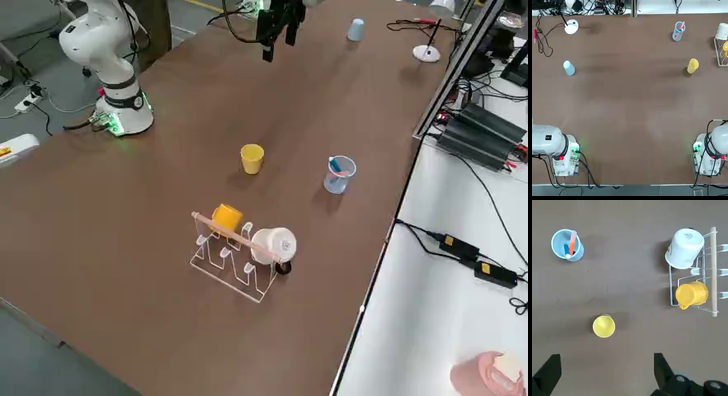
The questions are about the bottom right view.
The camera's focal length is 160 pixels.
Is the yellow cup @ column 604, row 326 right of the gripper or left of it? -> Left
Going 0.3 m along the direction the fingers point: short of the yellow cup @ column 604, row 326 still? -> Yes
